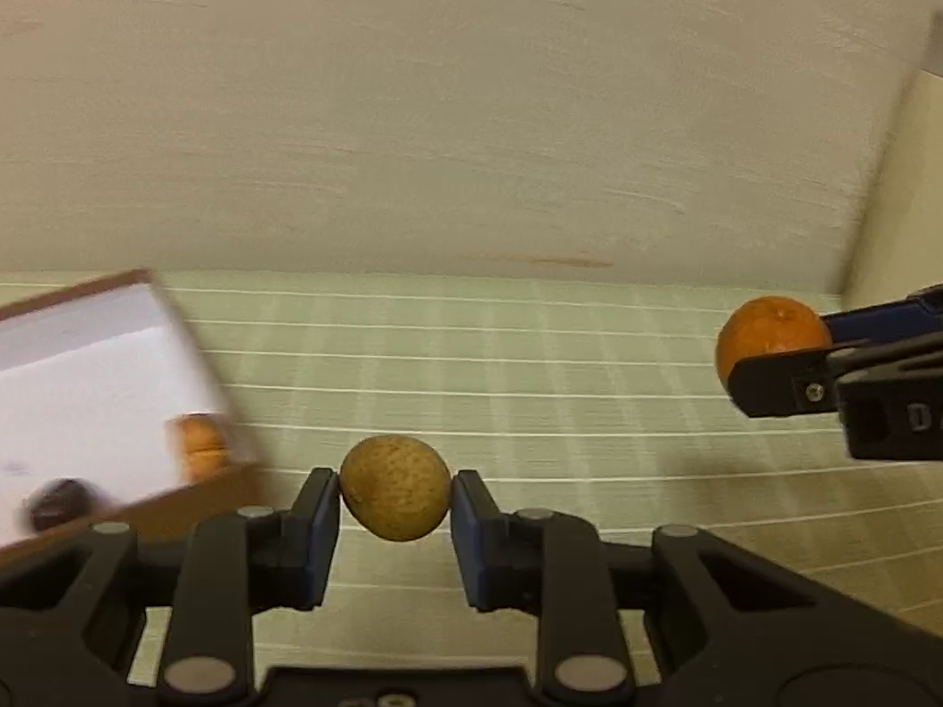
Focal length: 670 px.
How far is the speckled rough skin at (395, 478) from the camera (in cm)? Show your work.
True size ≈ 2.4 cm
Opposite edges: (395, 435), (395, 540)
Apparent size = 540 − 435 = 105 px
Depth = focal length × true size ÷ apparent size = 670 × 2.4 ÷ 105 = 15.3 cm
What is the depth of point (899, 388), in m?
0.122
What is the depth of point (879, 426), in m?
0.127
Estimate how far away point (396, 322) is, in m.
0.446
